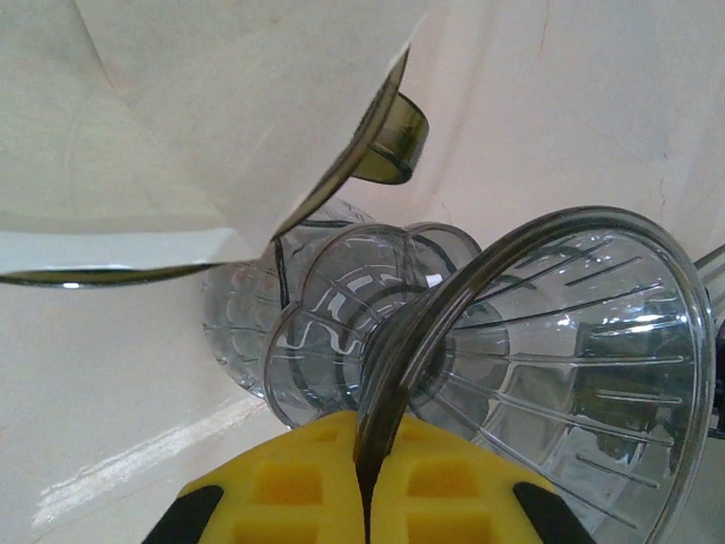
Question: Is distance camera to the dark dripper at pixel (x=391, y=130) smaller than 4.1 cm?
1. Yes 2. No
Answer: 2

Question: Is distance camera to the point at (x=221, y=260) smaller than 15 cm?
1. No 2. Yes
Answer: 2

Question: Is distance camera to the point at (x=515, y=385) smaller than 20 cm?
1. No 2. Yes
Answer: 2

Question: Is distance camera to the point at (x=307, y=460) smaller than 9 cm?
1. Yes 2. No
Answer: 1

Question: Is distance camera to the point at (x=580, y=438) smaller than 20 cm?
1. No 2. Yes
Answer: 2

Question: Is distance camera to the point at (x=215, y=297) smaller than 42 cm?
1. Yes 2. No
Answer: 1

